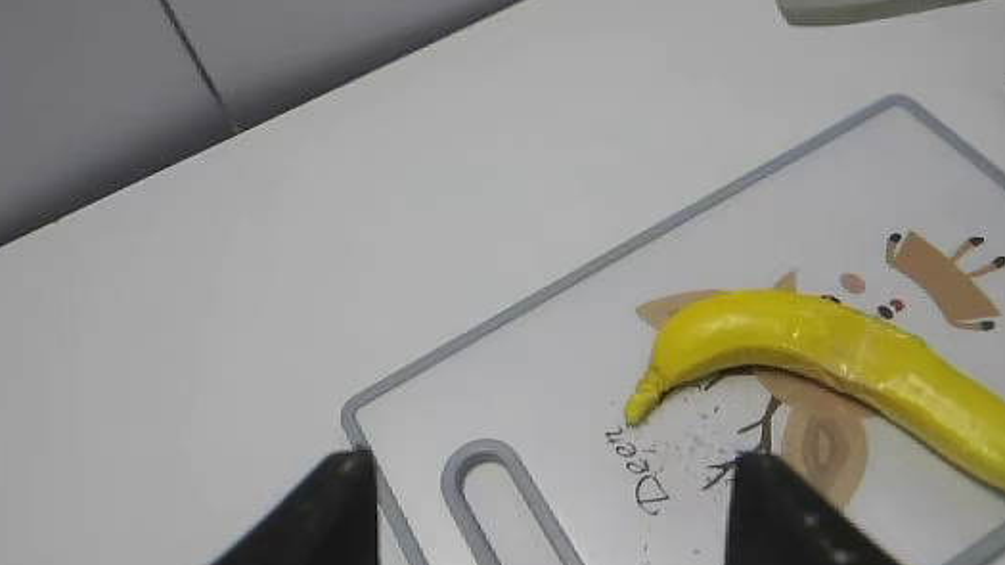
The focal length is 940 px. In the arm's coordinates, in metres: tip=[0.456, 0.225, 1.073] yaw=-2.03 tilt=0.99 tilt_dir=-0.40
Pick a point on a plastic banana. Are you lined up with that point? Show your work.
Plastic banana: pixel (810, 336)
Where the gripper would land, going straight down: below the image
Gap right in the image ≈ 0.100 m
Gap up in the image ≈ 0.186 m
Image right, in the arm's axes = (cos(yaw), sin(yaw)) = (cos(-2.03), sin(-2.03)) = (-0.443, -0.896)
Image up, in the arm's axes = (-sin(yaw), cos(yaw)) = (0.896, -0.443)
Move = gap right × image right + gap up × image up = 0.100 × (-0.443, -0.896) + 0.186 × (0.896, -0.443) = (0.122, -0.172) m
Goal = tip + move = (0.456, 0.225) + (0.122, -0.172) = (0.578, 0.053) m
Length of the move = √(0.122² + (-0.172)²) = 0.211 m
Lined up (within 0.02 m)? 0.211 ≥ 0.02, so no
